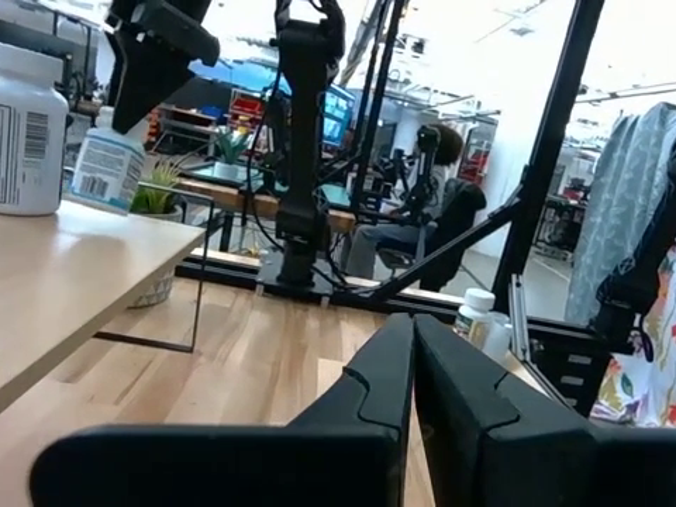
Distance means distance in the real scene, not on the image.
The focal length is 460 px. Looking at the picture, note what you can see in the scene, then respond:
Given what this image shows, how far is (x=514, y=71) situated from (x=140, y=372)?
4.790m

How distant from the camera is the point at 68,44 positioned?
5.110m

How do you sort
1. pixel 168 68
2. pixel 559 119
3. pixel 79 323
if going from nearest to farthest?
1. pixel 79 323
2. pixel 168 68
3. pixel 559 119

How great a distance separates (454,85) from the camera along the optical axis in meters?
4.559

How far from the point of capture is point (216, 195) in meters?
1.723

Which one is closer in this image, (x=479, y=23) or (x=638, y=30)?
(x=638, y=30)

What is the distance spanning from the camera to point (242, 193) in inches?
69.18

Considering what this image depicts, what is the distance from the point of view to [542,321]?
0.852m

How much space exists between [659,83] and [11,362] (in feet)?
15.542

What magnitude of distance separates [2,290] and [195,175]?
5.568ft

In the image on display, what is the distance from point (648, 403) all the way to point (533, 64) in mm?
3371

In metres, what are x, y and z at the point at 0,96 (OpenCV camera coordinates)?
(-0.256, -0.120, 0.369)

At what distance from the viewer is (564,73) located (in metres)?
0.694

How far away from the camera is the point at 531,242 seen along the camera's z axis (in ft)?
2.515

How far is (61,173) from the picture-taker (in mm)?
420

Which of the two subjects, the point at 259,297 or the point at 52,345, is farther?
the point at 259,297

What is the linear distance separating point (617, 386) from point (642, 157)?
1.371 metres

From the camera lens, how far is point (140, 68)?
16.98 inches

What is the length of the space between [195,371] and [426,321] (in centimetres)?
45.7

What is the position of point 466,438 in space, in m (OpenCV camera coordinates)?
(0.018, 0.027, 0.063)

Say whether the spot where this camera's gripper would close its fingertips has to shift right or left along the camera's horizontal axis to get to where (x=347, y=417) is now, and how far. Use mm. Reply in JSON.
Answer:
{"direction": "left", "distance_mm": 19}

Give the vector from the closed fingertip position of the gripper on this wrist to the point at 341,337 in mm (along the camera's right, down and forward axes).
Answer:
(-13, 102, 556)

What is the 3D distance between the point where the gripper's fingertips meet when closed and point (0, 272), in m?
0.287

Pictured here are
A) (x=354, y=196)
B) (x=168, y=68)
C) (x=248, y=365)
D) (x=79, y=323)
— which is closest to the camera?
(x=79, y=323)

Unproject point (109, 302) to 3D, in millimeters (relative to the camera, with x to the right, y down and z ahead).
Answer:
(-135, 29, 282)

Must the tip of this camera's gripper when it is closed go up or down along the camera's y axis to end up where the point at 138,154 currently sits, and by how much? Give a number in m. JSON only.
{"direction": "up", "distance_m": 0.109}

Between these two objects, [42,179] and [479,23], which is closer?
[42,179]
